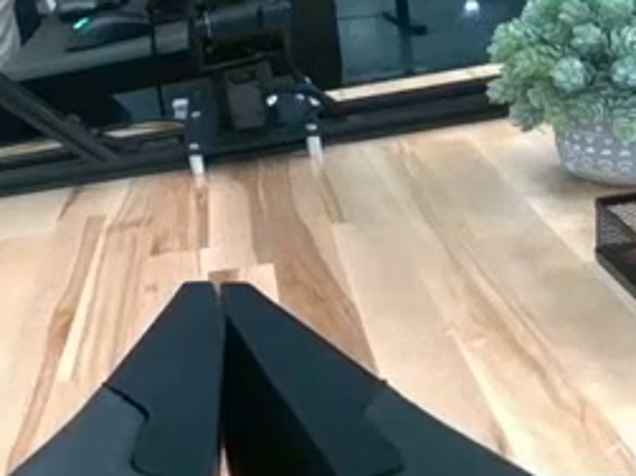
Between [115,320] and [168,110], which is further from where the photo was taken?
[168,110]

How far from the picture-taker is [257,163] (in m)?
0.731

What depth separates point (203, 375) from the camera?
0.077 m

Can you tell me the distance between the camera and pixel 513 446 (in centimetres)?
37.5

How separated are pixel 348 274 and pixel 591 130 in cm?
18.1

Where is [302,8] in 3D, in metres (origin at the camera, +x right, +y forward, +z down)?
(-0.021, 1.020, -0.284)

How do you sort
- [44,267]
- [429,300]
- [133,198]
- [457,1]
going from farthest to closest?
1. [457,1]
2. [133,198]
3. [44,267]
4. [429,300]

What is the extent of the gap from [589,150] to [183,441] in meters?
0.550

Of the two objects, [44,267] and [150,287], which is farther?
[44,267]

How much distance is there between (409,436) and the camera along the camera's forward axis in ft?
0.226

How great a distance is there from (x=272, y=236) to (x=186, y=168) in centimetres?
18.5

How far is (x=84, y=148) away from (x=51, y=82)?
30.9cm

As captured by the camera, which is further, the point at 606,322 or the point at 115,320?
the point at 115,320

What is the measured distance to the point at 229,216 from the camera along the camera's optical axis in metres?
0.631

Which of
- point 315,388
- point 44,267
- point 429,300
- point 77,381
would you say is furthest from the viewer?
point 44,267

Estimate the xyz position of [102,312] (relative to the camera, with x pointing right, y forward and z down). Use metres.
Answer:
(-0.137, 0.513, 0.048)

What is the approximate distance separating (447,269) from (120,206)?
28.7cm

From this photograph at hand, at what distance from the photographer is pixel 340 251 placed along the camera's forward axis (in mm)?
558

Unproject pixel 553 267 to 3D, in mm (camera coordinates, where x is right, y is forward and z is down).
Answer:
(130, 509, 15)

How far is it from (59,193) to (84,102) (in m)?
0.331

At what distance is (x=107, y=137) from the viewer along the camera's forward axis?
0.763m

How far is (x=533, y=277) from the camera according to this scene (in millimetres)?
502

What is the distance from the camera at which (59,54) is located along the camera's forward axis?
104.9cm
